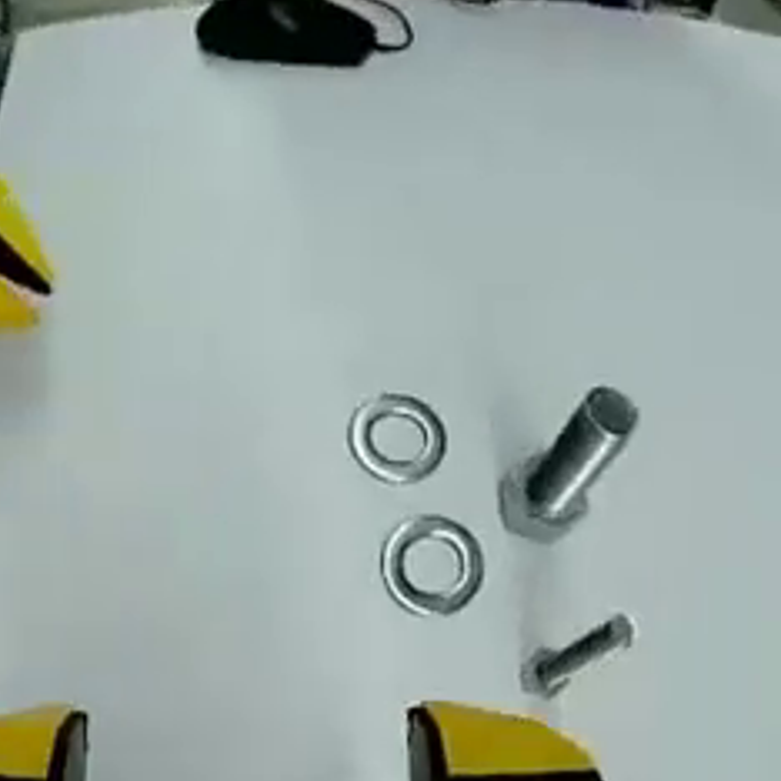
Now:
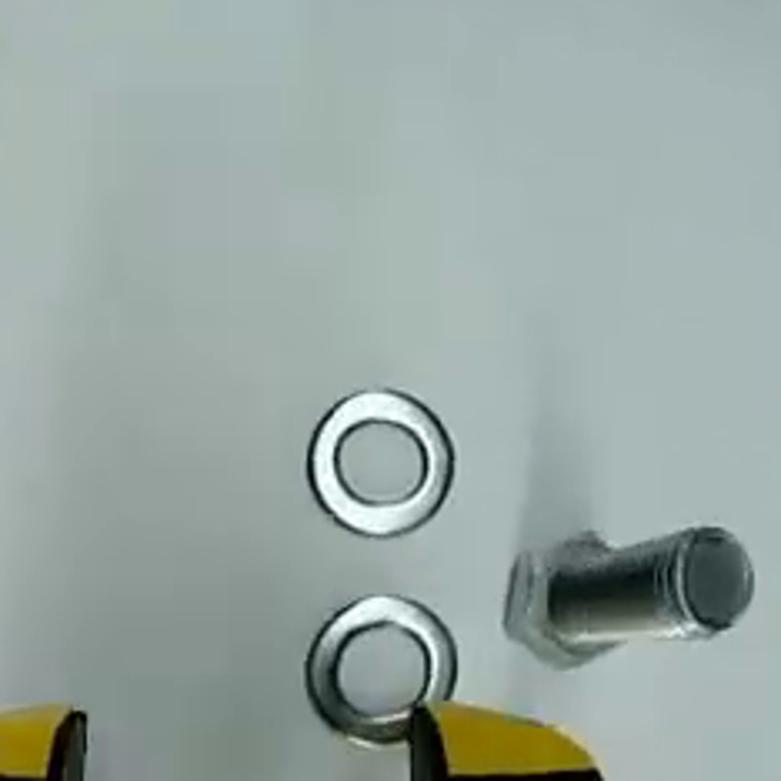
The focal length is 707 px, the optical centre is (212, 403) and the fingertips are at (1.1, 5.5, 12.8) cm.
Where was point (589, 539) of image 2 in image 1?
[547, 460]
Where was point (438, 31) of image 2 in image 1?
[372, 167]
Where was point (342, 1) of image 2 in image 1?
[300, 156]
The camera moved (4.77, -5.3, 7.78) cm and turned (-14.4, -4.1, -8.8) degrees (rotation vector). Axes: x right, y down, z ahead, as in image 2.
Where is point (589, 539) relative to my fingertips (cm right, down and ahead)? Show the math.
Match in image 1: (547, 460)
Lens distortion: large, but it has little effect on this depth
Corrected for the turn = (547, 460) rotated by (14.4, 4.1, 8.8) degrees = (613, 338)
Disparity in y = 338 - 539 = -201 px
Pixels from centre = 338 - 403 = -65 px
Depth = (focal length · move down - pixels from centre · move ahead) / disparity = (707 · (-5.3) - (-65) · 7.78) / (-201) = (-3747.1 - (-505.7)) / (-201) = -3241.4 / (-201) = 16.1 cm
Right of the camera ≈ 9.7 cm
Down from the camera ≈ 3.5 cm
Offset = (right, down, depth) - fingertips = (9.7, 3.5, 16.1) - (1.1, 5.5, 12.8) = (8.6, -2.0, 3.3) cm
Would the fingertips close on that exact spot? no
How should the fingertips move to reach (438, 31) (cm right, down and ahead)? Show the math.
Match in image 1: (372, 167)
Lens distortion: too large to triangulate
Estimated depth ≈ 21.8 cm
Right of the camera ≈ 8.1 cm
Down from the camera ≈ -13.3 cm
Offset = (right, down, depth) - fingertips = (8.1, -13.3, 21.8) - (1.1, 5.5, 12.8) = (7.0, -18.8, 9.0) cm
Would the fingertips close on that exact spot? no
